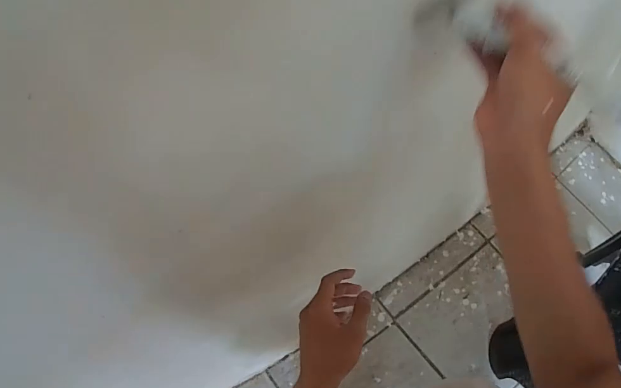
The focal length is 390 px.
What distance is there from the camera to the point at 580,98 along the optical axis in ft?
3.153

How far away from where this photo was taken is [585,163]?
95.6 cm

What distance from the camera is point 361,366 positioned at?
798mm

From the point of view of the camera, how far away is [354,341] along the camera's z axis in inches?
15.55

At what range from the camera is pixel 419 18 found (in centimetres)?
29.4

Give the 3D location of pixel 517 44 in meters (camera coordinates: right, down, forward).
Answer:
(0.139, -0.104, 0.226)

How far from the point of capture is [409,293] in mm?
865

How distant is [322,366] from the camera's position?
374 mm

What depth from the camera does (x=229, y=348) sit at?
626mm

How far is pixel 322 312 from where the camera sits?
1.361ft
